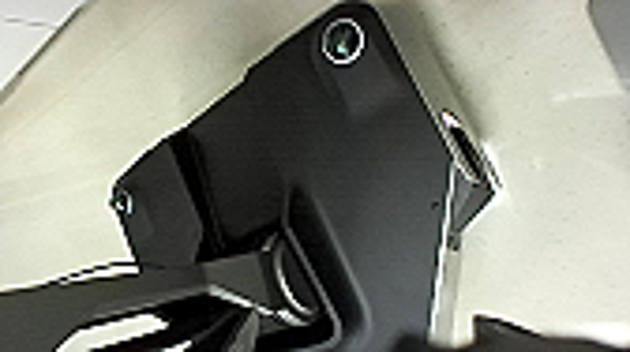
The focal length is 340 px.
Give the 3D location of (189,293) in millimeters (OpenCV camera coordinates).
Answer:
(-120, 115, 327)

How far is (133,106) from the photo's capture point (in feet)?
3.248

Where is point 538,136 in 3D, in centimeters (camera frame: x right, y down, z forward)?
(39.5, -6.9, 59.7)

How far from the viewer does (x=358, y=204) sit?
0.443m

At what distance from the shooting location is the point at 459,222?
0.451 m

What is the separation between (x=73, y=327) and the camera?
244 millimetres

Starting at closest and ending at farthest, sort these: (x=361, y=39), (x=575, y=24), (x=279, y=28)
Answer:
(x=361, y=39)
(x=575, y=24)
(x=279, y=28)

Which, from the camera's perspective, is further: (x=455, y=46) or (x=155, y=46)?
(x=155, y=46)

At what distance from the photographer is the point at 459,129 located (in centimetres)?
43.0

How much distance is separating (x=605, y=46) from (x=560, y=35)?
0.065 meters

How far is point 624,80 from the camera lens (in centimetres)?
53.2

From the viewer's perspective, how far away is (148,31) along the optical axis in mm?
904

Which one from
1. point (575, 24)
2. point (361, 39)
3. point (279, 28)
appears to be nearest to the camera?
point (361, 39)

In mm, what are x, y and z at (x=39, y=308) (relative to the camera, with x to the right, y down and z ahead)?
(-190, 93, 234)

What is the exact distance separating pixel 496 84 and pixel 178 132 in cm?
58.5

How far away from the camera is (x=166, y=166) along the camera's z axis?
612 millimetres

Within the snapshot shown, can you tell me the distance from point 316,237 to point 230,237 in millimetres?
196

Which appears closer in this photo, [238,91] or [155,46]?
[238,91]

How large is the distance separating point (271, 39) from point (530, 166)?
58.8cm

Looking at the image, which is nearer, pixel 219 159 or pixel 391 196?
pixel 391 196

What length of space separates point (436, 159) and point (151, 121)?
84.8 cm

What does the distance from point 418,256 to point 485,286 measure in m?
0.373

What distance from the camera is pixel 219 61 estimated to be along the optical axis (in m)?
0.833
